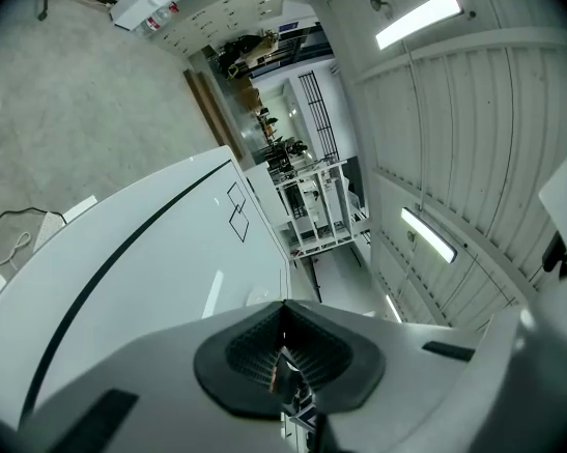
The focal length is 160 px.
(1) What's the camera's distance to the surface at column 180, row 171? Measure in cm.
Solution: 20.9 cm.
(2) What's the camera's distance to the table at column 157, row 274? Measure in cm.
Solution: 13.2 cm.
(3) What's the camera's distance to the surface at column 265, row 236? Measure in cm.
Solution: 50.8 cm.
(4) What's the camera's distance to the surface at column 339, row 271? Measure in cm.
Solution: 366.3 cm.
